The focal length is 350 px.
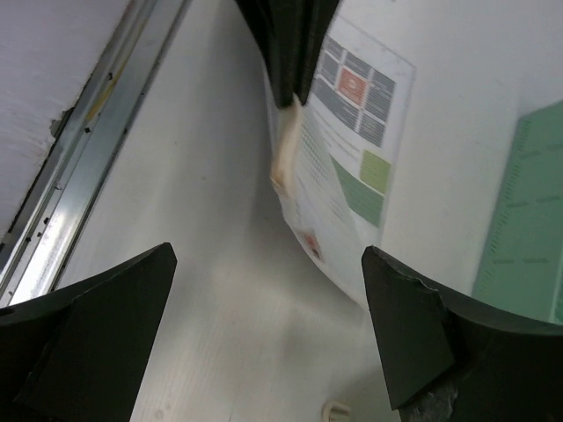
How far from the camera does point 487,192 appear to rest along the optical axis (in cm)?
44.7

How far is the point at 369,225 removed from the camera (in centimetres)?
36.1

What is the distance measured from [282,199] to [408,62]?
1.183ft

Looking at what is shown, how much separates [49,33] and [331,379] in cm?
37.4

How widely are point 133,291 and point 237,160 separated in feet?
0.707

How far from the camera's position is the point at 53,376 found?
7.3 centimetres

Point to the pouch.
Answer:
(331, 190)

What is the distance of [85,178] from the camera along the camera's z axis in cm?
26.5

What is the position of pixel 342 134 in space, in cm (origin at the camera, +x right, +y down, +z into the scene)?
(6.4, -8.6, 36.4)

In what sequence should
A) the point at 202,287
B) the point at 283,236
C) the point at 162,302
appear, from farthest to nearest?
1. the point at 283,236
2. the point at 202,287
3. the point at 162,302

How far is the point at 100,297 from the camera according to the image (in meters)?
0.091

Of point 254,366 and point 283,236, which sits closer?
point 254,366

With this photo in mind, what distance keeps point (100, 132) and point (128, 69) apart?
0.062 m

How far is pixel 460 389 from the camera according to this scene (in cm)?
7.2

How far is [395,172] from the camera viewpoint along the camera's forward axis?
38.7cm

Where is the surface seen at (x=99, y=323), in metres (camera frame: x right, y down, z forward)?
(-0.048, 0.028, 0.091)

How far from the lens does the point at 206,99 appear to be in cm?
31.0

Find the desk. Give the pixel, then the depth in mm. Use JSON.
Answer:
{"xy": [193, 264], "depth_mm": 284}

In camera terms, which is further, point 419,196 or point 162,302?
point 419,196
